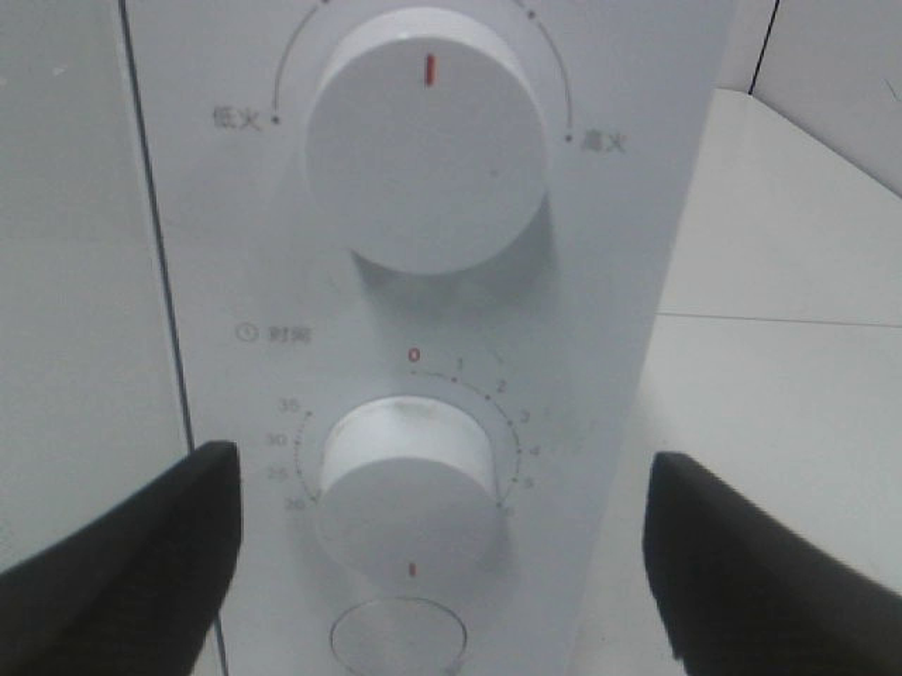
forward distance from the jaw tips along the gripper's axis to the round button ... 0.04 m
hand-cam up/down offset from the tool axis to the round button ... Down 0.07 m
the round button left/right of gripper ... Left
